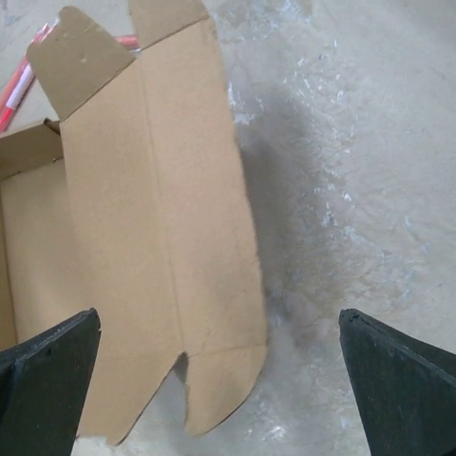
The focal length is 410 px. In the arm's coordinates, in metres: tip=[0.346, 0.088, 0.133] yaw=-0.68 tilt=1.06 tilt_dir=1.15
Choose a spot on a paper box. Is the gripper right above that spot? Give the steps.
Paper box: pixel (101, 223)
Where the gripper would land: (262, 307)
Gap right in the picture ≈ -0.106 m
Gap up in the picture ≈ 0.051 m
Picture right, in the arm's axes = (cos(yaw), sin(yaw)) = (cos(-0.68), sin(-0.68)) = (0.778, -0.629)
Picture up, in the arm's axes = (-sin(yaw), cos(yaw)) = (0.629, 0.778)
Move = gap right * picture right + gap up * picture up = -0.106 * (0.778, -0.629) + 0.051 * (0.629, 0.778) = (-0.050, 0.106) m
Goal = tip + move = (0.346, 0.088) + (-0.050, 0.106) = (0.296, 0.194) m
Distance to move = sqrt((-0.050)^2 + 0.106^2) = 0.117 m
Lined up (within 0.02 m)? 0.117 >= 0.02, so no
